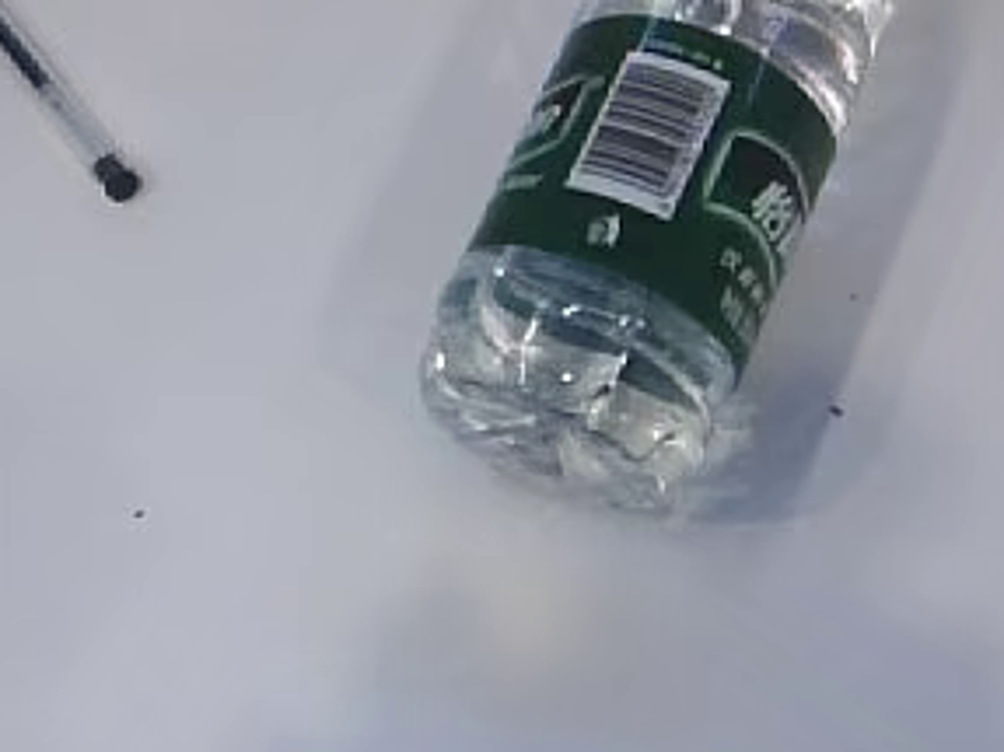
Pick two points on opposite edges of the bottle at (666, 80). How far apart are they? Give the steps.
True size ≈ 5.6 cm
Edge pixels: (569, 44), (835, 144)
Apparent size = √((835 − 569)² + (144 − 44)²) = 284 px
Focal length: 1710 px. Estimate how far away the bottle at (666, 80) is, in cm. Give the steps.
Distance from the camera = focal length × true size ÷ apparent size = 1710 × 5.6 ÷ 284 = 33.7 cm
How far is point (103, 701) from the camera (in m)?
0.368
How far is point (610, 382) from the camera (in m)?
0.317
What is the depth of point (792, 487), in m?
0.354
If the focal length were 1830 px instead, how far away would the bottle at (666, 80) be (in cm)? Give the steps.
Distance from the camera = focal length × true size ÷ apparent size = 1830 × 5.6 ÷ 284 = 36.1 cm
